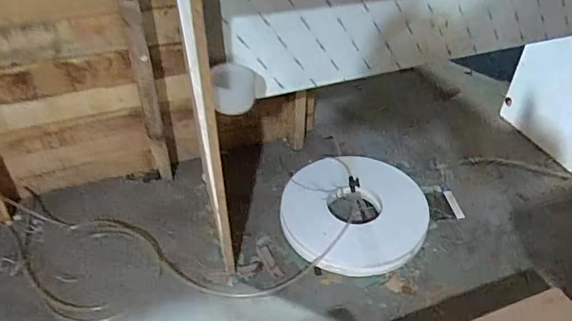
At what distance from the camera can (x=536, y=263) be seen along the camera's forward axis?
1.320 meters

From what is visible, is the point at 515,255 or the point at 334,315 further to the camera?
the point at 515,255

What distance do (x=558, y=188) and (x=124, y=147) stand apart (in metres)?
1.395

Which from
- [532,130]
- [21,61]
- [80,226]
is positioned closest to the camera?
[21,61]

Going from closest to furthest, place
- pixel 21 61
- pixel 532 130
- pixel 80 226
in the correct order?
pixel 21 61
pixel 80 226
pixel 532 130

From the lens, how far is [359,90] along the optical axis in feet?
5.473

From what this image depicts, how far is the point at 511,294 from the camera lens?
1.164 metres

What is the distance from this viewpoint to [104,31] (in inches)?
43.00

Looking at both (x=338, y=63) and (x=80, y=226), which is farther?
(x=80, y=226)

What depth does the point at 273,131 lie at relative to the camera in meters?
1.592

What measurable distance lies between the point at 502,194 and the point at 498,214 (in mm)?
87

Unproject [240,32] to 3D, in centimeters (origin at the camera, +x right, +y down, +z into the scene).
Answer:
(-9.4, -26.4, 92.3)

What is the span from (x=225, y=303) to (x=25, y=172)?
2.326 ft

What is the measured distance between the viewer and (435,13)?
3.610ft

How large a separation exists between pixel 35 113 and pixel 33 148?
114 mm

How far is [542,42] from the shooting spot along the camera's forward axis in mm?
1296

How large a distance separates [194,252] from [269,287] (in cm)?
23.7

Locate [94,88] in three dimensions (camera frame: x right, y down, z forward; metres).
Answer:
(-0.519, -0.197, 1.216)

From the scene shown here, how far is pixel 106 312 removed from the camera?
1.091 meters

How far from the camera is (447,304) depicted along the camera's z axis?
113.0 cm

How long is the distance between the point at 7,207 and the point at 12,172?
0.390 feet

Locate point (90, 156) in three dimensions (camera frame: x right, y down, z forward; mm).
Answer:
(-571, -11, 1311)

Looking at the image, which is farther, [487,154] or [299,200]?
[487,154]
